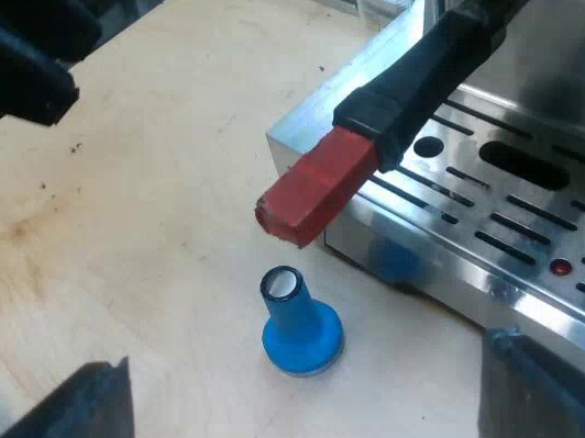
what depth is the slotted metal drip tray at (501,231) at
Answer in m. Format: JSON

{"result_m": 0.379}

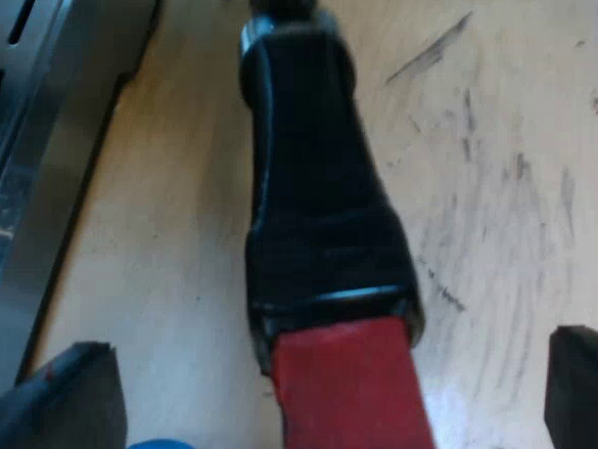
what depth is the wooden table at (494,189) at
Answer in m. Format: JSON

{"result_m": 0.300}

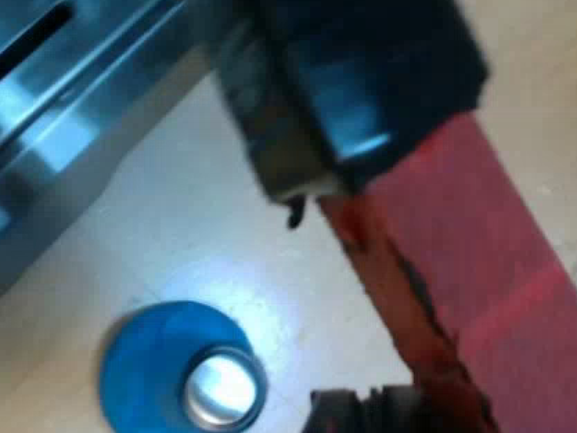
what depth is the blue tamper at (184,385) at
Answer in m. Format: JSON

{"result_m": 0.206}

